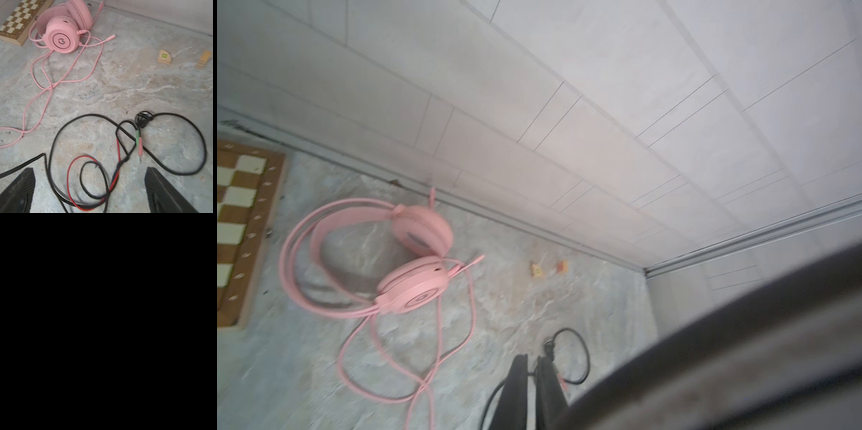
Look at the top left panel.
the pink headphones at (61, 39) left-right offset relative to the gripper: left 7.3cm
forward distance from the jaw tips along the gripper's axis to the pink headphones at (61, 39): 38.5cm
